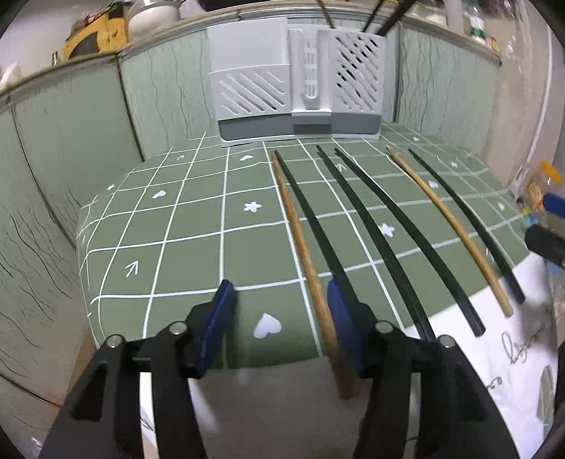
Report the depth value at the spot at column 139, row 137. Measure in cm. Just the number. 66.7
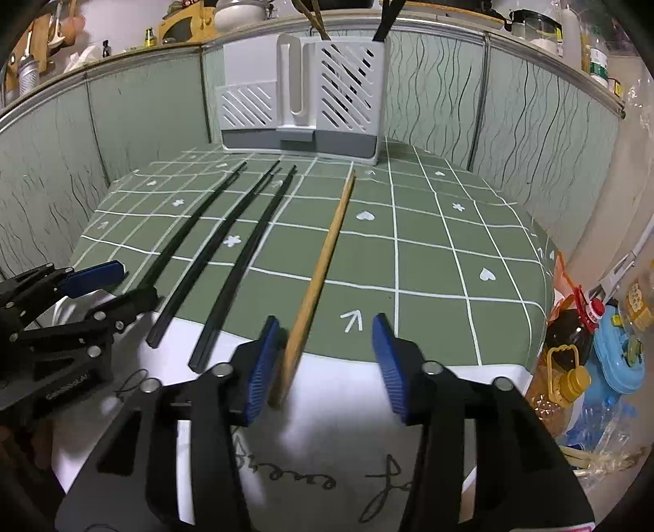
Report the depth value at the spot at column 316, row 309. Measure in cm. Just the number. 14.2
